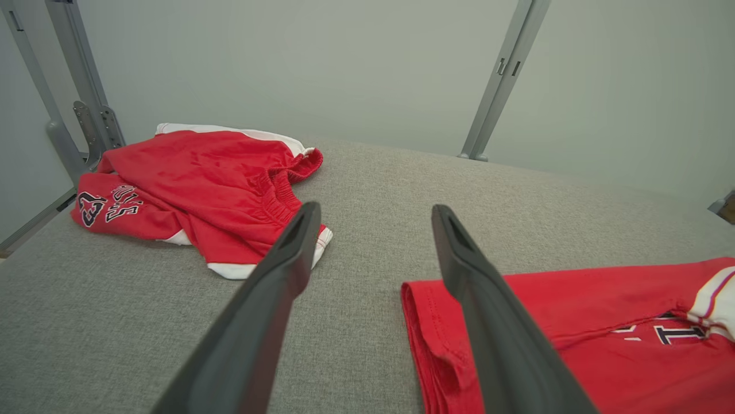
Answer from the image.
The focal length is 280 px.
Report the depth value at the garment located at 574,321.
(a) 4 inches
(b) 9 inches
(b) 9 inches
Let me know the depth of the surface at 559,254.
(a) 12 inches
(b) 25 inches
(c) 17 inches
(a) 12 inches
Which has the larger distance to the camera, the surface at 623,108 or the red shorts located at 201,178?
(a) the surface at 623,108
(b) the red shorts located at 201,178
(a) the surface at 623,108
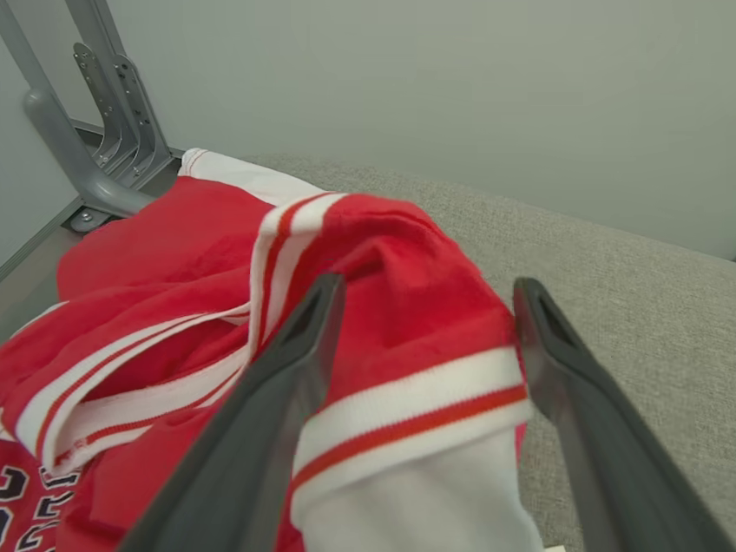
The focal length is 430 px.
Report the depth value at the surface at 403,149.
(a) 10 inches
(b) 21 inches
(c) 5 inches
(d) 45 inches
(b) 21 inches
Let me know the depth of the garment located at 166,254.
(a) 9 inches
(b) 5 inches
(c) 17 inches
(a) 9 inches
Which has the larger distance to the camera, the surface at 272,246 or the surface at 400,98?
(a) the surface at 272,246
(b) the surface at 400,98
(b) the surface at 400,98
